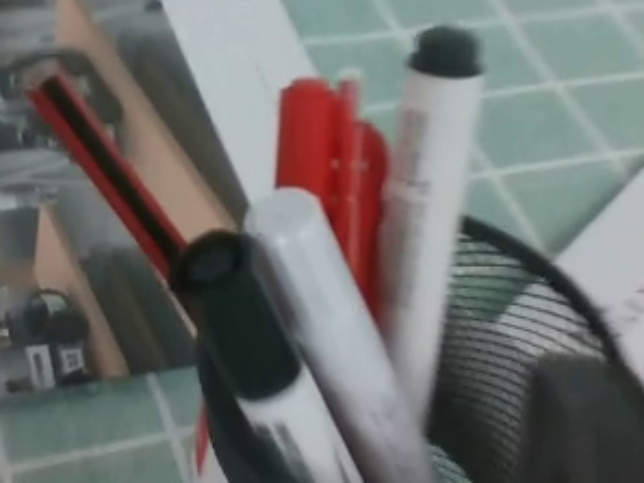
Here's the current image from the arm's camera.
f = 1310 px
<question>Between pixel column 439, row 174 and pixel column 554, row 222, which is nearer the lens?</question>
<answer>pixel column 439, row 174</answer>
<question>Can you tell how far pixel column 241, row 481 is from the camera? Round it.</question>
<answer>27 cm</answer>
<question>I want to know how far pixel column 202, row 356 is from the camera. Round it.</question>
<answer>26 cm</answer>
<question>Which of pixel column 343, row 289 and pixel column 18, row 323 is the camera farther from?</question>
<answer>pixel column 18, row 323</answer>
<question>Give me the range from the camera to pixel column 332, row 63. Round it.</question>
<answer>51 cm</answer>
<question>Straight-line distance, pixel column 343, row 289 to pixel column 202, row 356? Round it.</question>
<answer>3 cm</answer>
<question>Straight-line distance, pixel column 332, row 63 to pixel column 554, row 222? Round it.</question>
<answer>10 cm</answer>
